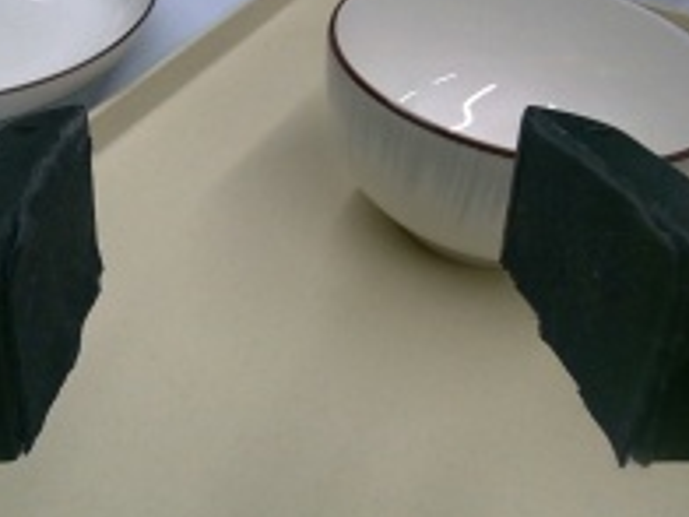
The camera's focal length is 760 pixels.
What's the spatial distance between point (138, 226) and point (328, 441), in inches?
I'd say 3.7in.
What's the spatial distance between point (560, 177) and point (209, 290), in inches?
I'd say 5.8in.
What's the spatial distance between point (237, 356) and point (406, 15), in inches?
I'd say 5.1in.
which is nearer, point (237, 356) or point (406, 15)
Point (237, 356) is the nearer one.
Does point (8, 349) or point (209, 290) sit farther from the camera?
Point (209, 290), I'd say.
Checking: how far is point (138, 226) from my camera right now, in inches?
I'd estimate 9.5in.
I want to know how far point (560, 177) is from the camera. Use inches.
The camera is 3.7in from point (560, 177).
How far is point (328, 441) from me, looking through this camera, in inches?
It's roughly 7.7in from the lens.
